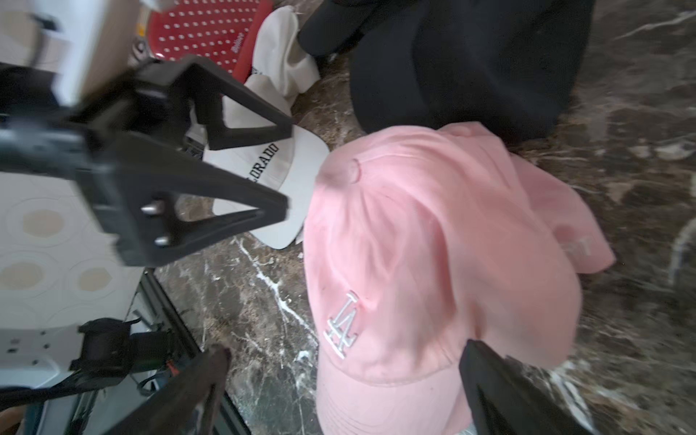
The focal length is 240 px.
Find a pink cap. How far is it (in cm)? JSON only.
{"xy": [440, 227], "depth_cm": 11.8}
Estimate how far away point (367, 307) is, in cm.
14.6
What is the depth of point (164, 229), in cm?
12.5
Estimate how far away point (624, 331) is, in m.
0.156
